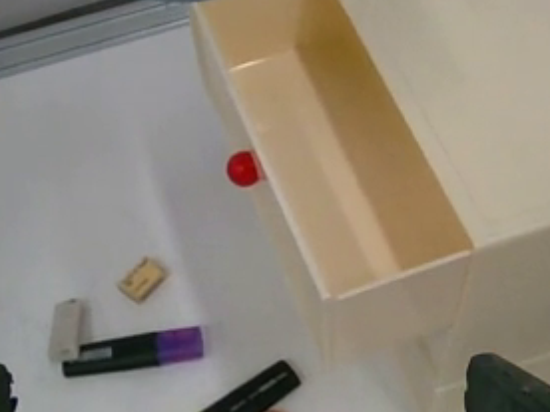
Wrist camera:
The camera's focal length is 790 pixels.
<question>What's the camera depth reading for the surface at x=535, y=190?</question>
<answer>35.3 centimetres</answer>
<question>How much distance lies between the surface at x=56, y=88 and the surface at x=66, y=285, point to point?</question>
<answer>22.2 centimetres</answer>
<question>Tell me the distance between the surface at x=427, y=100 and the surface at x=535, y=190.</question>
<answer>7.1 centimetres</answer>
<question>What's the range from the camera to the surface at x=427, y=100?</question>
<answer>39.0 centimetres</answer>
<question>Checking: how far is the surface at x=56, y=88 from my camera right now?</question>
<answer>75.5 centimetres</answer>
